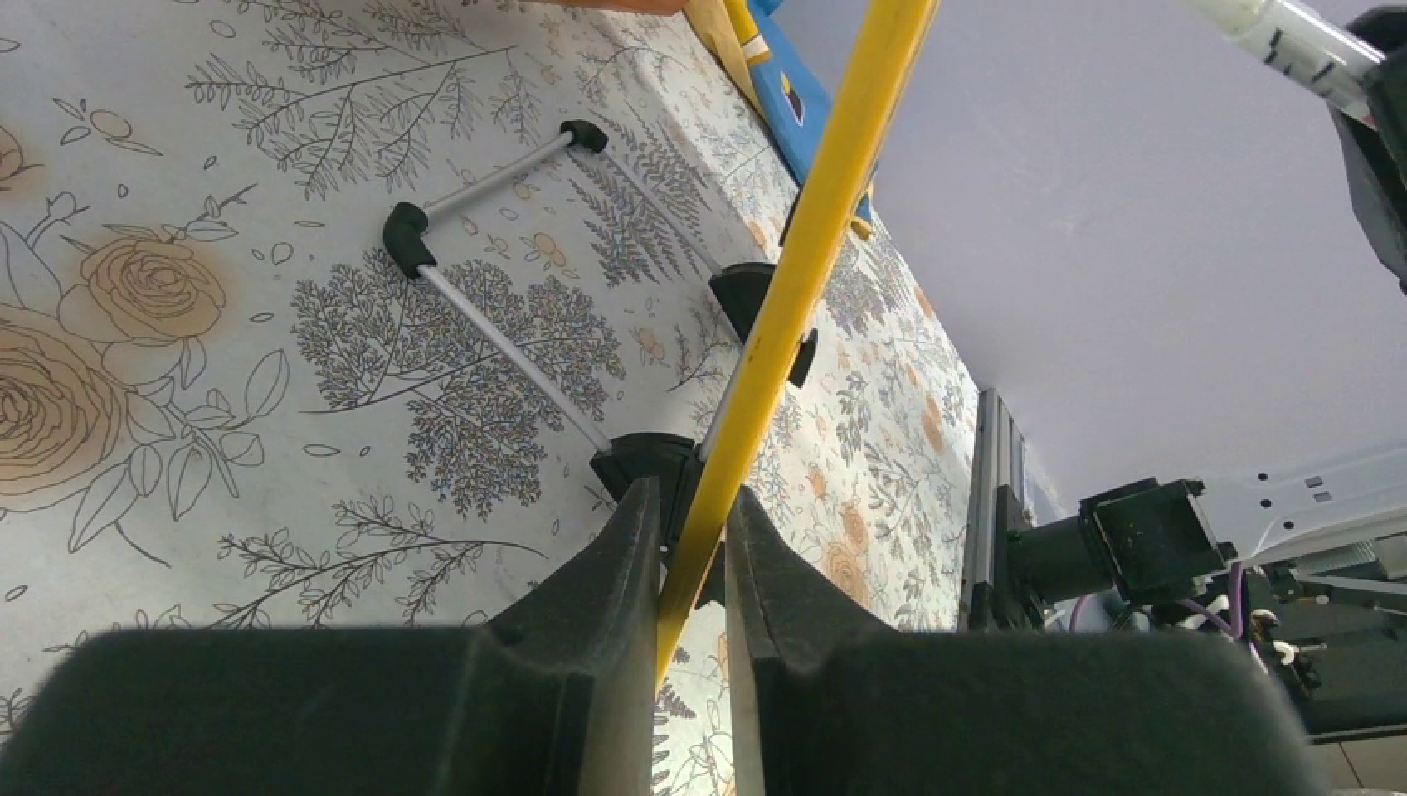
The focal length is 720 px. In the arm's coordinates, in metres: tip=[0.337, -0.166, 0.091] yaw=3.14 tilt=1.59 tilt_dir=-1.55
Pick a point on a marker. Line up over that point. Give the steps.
Marker: at (1301, 45)
Where the gripper would land: (453, 620)
Offset right in the image ~ 0.026 m
Offset up in the image ~ 0.056 m
Image right, in the arm's axes = (cos(yaw), sin(yaw)) = (cos(3.14), sin(3.14)) = (-1.000, 0.002)
Image up, in the arm's axes = (-sin(yaw), cos(yaw)) = (-0.002, -1.000)
Move = offset right * image right + offset up * image up = 0.026 * (-1.000, 0.002) + 0.056 * (-0.002, -1.000) = (-0.026, -0.056) m
New position = tip + move = (0.337, -0.166) + (-0.026, -0.056) = (0.311, -0.222) m
Distance to move = sqrt((-0.026)**2 + (-0.056)**2) = 0.062 m
Lined up before the move (within 0.02 m)? 0.062 >= 0.02, so no
